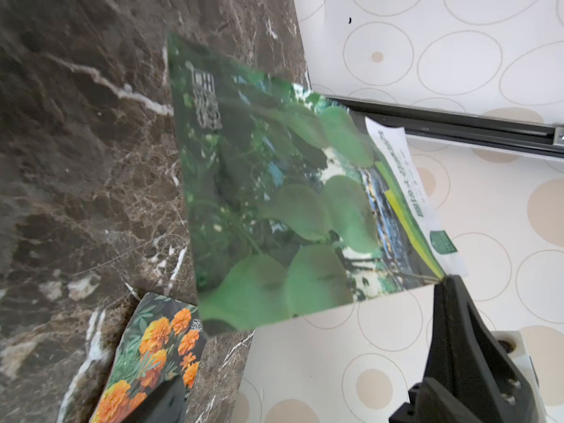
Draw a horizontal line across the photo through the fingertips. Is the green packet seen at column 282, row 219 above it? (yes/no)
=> yes
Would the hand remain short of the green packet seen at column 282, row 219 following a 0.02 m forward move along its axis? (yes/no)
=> yes
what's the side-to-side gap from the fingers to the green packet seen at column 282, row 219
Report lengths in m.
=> left: 0.005 m
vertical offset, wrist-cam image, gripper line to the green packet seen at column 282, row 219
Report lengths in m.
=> up: 0.047 m
